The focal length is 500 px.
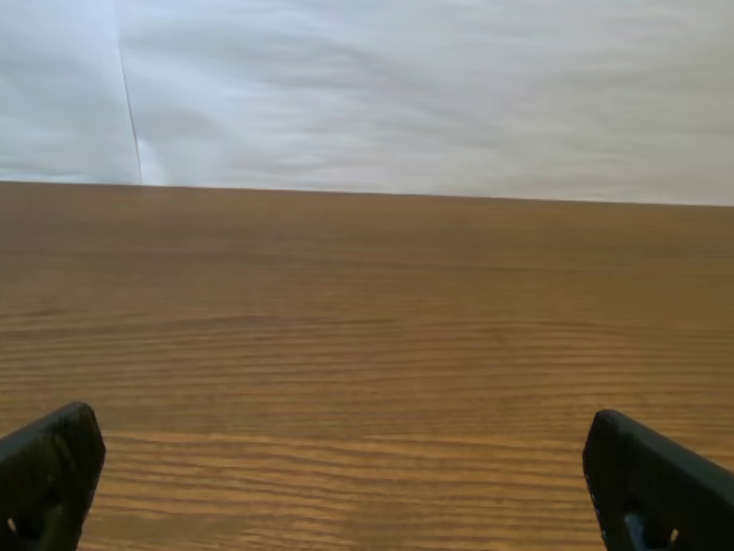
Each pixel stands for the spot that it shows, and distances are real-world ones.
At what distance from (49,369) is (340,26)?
0.435 meters

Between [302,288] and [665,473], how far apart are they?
38.6 centimetres

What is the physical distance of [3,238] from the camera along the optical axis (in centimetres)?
48.7

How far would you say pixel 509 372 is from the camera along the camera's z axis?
0.374 metres

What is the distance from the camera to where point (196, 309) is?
16.19 inches

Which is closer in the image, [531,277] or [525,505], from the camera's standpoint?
[525,505]

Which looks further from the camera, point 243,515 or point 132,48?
point 132,48

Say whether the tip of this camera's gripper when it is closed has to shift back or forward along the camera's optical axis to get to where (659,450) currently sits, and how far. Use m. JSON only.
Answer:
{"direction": "back", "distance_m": 0.018}

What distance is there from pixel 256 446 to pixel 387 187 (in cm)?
41.5

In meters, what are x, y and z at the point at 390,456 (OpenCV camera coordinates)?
(0.014, 0.110, 0.302)

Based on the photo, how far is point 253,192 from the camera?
24.50 inches

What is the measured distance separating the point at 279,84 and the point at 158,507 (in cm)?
45.8

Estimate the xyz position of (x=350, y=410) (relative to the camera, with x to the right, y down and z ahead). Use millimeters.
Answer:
(-11, 90, 331)

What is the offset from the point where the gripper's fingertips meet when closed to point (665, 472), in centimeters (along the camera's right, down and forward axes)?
(5.0, -0.2, -2.1)

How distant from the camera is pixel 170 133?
587 millimetres

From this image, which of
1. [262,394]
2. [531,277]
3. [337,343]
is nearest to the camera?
[262,394]

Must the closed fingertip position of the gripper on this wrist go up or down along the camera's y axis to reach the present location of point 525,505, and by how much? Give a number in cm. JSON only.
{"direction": "down", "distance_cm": 9.7}

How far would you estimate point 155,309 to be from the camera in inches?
16.02

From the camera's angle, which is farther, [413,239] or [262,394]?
[413,239]

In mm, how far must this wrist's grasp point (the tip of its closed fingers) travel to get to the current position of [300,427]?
229

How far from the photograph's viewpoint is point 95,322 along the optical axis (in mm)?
388

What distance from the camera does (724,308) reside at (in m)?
0.472

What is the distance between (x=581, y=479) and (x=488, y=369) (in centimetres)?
9.9

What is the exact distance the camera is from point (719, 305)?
47.4cm

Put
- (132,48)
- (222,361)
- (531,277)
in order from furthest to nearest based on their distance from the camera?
(132,48) > (531,277) > (222,361)

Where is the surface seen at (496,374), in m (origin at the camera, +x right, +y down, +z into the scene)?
(0.094, 0.072, 0.371)

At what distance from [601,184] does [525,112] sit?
14.9 cm
